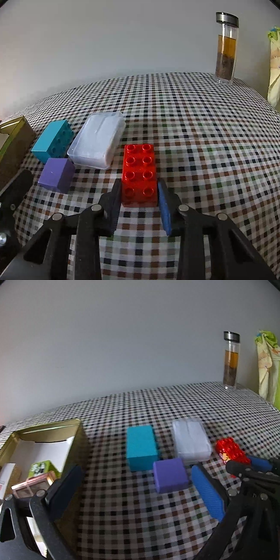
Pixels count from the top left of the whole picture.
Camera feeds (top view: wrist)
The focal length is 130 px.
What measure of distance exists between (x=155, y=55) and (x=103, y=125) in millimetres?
282

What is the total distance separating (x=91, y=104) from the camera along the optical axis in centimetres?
25.7

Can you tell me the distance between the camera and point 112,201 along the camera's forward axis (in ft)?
0.262

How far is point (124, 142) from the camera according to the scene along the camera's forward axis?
171 millimetres

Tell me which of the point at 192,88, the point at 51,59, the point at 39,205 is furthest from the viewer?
the point at 51,59

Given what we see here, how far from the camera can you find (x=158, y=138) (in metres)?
0.171

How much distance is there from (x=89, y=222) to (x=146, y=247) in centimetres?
6.3

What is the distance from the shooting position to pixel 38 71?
306 millimetres

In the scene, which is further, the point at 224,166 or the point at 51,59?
the point at 51,59

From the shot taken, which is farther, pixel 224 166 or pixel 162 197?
pixel 224 166

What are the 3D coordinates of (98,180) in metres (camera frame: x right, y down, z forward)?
(-0.045, 0.044, 0.136)

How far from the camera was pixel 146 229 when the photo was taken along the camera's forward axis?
96 millimetres

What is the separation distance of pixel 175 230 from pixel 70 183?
0.415ft

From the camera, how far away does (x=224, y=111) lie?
202mm

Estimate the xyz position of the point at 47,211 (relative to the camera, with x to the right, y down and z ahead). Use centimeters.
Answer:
(-10.8, 8.2, 10.8)

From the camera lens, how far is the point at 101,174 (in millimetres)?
141

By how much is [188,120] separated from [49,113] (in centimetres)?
31.0
